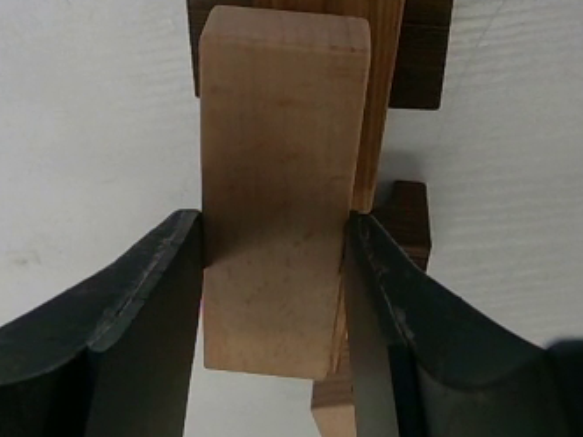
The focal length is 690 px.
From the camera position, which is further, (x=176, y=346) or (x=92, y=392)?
(x=176, y=346)

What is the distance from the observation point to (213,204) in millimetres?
140

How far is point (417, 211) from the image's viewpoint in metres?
0.20

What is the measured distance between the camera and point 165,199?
22.7 cm

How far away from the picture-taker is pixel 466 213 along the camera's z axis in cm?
21.8

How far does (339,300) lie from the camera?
0.16 m

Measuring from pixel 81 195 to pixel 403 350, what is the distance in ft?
0.57

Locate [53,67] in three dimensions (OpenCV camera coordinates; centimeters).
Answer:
(-7.0, -4.5, 20.0)

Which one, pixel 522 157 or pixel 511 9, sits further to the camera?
pixel 522 157

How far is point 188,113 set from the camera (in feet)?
0.67

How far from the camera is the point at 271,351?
0.17 m

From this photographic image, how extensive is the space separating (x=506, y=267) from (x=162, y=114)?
0.402ft

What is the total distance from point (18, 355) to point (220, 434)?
0.800 ft

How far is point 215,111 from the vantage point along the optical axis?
4.96 inches

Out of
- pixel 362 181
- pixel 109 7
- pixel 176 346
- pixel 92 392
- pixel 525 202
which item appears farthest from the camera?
pixel 525 202

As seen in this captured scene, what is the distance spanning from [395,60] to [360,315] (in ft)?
0.23

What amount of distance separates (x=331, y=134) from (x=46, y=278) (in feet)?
0.55

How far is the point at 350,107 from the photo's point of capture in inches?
4.84

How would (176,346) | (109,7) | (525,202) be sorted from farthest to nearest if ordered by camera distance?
1. (525,202)
2. (109,7)
3. (176,346)

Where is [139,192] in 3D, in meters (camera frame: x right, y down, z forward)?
(-0.050, -0.009, 0.226)

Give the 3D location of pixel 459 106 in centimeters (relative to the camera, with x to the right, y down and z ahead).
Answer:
(4.8, -3.2, 19.4)

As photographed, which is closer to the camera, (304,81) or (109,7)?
(304,81)

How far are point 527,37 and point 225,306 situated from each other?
105 millimetres
